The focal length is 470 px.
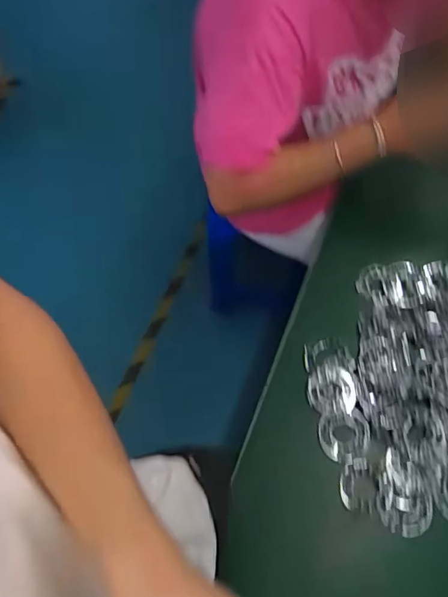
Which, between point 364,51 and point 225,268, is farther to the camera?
point 225,268

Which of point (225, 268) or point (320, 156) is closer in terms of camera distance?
point (320, 156)

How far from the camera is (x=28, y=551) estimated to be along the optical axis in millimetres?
251

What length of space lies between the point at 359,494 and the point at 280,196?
1.291ft

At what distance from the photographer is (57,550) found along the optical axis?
26.7 centimetres

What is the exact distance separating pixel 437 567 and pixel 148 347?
1038 millimetres

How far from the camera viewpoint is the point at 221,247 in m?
1.66

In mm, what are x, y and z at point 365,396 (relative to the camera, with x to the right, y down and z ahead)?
(177, 122, 586)

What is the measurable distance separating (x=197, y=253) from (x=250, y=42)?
3.481 ft

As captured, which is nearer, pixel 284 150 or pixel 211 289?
pixel 284 150

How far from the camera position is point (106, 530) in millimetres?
225

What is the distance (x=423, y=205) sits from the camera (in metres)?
0.71

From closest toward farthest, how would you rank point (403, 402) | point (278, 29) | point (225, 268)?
point (403, 402)
point (278, 29)
point (225, 268)

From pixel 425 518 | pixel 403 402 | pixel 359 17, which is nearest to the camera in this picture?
pixel 425 518

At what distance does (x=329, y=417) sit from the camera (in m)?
0.58

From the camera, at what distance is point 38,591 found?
244 millimetres

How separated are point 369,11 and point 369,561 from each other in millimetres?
850

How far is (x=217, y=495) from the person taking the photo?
591 millimetres

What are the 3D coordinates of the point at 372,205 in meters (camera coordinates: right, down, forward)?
(0.227, -0.142, 0.715)

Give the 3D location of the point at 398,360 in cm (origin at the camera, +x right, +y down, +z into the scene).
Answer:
(22.0, 7.8, 59.0)

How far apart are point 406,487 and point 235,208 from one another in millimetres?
429

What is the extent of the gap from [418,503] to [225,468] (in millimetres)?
228

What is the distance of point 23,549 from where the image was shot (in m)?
0.25
